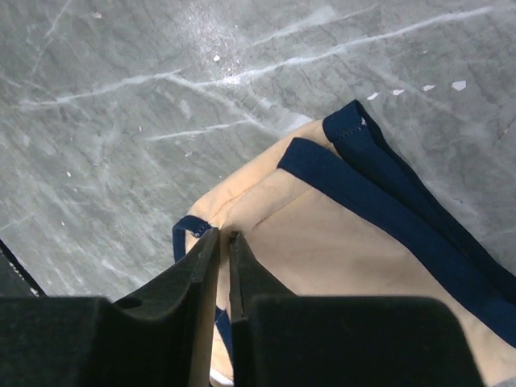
Operator: how much do we shift the wrist sideways to center the fingers on the fabric at 352,234
Give it in centimetres. Leave out the unit. Use signs: + is right.
Robot: 5.8
